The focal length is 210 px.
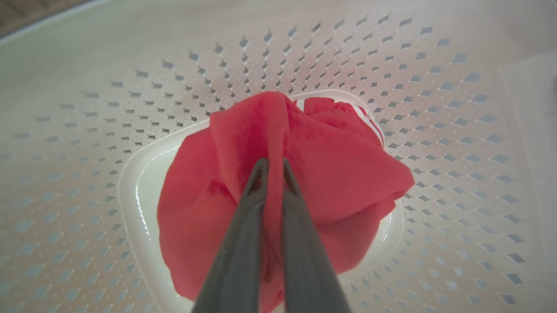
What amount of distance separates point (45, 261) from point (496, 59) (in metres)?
0.272

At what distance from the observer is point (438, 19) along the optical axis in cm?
10.6

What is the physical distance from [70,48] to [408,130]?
224 mm

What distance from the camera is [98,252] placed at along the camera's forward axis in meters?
0.148

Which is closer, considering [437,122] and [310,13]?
[310,13]

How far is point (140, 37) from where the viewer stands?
8.1 cm

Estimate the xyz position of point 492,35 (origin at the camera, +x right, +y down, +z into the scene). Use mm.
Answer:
(111, -60, 103)

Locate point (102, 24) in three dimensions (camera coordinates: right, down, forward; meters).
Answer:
(-0.061, -0.045, 0.072)

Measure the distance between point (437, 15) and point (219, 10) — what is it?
4.22 inches

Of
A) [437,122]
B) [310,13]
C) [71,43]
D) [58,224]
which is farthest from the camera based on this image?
[437,122]

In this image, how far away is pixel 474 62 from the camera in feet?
0.389

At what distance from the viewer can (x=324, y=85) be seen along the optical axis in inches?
7.19

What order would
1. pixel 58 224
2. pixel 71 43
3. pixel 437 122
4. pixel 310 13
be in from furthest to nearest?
pixel 437 122, pixel 58 224, pixel 310 13, pixel 71 43

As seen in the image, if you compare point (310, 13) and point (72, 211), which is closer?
point (310, 13)

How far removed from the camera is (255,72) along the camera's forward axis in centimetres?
13.4

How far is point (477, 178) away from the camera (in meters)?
0.146

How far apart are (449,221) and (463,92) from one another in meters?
0.109

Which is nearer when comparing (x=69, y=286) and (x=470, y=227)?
(x=69, y=286)

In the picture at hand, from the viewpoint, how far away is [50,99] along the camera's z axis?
89mm

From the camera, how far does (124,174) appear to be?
6.92 inches

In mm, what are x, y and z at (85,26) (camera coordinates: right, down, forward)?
(-66, -43, 70)

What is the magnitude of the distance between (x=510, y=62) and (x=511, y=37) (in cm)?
1.3

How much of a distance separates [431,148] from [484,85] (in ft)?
0.209
